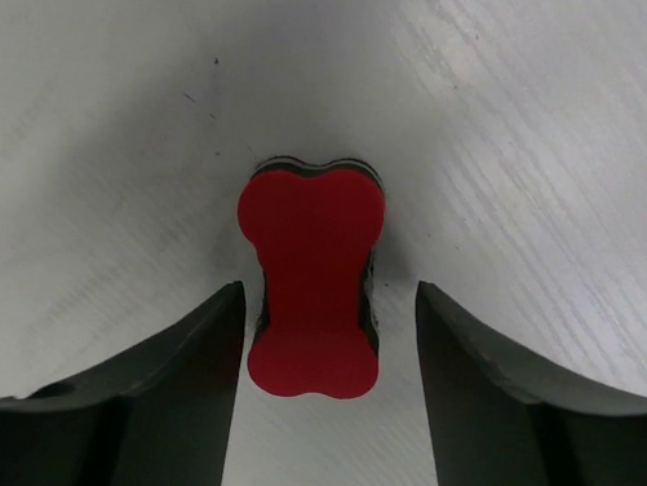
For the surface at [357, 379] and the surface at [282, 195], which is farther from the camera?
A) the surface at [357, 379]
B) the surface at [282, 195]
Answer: A) the surface at [357, 379]
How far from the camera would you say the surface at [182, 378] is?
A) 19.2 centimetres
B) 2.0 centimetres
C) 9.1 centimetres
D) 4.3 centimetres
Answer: C) 9.1 centimetres
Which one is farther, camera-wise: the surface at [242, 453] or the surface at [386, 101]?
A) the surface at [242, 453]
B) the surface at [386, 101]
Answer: A) the surface at [242, 453]
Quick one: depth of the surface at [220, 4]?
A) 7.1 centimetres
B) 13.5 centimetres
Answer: B) 13.5 centimetres
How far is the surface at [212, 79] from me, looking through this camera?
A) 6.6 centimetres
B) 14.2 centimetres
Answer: B) 14.2 centimetres
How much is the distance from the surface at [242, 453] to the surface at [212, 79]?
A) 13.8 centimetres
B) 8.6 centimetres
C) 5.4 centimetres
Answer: A) 13.8 centimetres
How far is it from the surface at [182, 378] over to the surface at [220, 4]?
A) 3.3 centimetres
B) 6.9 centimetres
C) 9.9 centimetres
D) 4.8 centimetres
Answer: C) 9.9 centimetres
